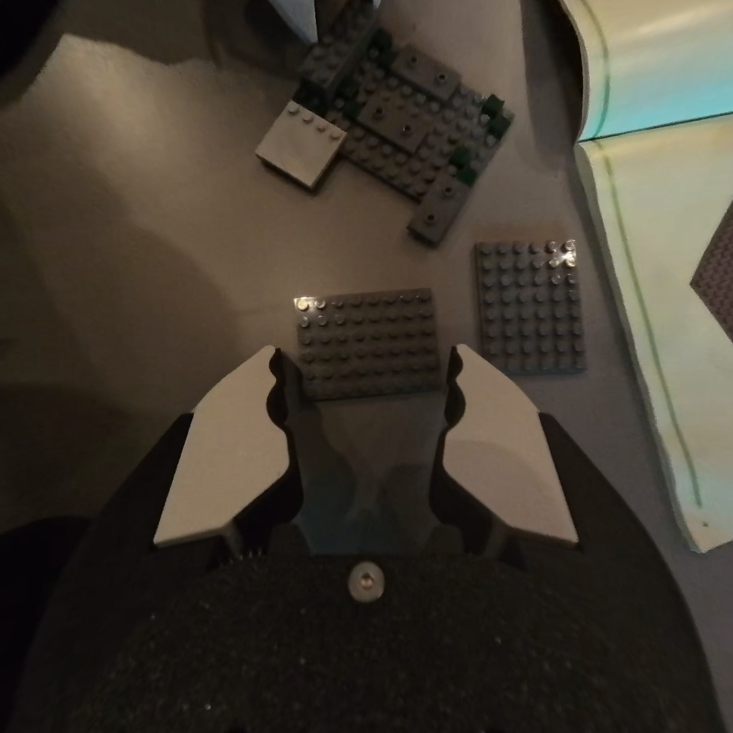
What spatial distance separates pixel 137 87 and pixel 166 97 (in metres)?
0.016

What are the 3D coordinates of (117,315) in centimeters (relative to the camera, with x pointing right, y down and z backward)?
(-11.8, -2.4, -14.6)

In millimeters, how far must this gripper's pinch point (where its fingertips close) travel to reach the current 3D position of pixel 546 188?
122

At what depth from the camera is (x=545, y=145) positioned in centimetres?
15.6

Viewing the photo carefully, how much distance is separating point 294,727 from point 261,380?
0.264 feet

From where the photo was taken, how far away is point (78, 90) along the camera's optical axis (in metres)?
0.154

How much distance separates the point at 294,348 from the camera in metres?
0.146

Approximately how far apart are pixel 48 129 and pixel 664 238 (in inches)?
12.06

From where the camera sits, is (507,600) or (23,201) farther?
(23,201)

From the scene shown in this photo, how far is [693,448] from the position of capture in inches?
5.56

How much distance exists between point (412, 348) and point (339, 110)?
4.89 inches

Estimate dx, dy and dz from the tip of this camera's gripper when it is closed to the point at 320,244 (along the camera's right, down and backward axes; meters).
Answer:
(-0.023, -0.051, -0.006)

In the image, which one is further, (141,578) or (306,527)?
(306,527)

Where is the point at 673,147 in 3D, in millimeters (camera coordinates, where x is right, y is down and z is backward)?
(151, -108, -151)

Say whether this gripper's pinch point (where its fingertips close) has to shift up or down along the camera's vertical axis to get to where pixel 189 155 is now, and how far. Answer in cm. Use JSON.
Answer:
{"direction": "up", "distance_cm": 9.6}

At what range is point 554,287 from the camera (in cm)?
14.8

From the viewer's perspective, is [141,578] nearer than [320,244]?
Yes

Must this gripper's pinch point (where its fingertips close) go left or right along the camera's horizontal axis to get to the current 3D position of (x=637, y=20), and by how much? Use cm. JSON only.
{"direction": "right", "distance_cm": 12.3}

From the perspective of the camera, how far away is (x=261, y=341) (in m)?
0.146

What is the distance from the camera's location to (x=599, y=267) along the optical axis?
0.497ft

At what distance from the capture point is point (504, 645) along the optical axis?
43mm

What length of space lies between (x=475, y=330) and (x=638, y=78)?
135 mm

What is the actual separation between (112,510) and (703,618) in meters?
0.232

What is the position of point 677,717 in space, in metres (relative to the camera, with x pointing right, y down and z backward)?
(0.040, 0.045, -0.040)

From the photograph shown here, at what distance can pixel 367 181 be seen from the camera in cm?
15.3
